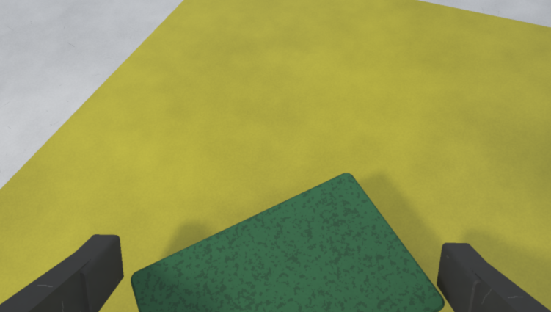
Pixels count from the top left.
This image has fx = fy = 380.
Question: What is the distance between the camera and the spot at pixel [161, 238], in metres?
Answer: 0.169 m, roughly.

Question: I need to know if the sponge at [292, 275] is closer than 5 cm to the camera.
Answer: No

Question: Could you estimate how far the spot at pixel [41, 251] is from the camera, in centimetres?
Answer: Estimated at 16.8 cm.

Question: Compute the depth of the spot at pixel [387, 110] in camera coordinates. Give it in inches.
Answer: 8.0 in, roughly.

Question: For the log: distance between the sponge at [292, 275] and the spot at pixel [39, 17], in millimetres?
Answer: They're about 264 mm apart.

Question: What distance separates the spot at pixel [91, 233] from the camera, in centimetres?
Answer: I'd say 17.2 cm.

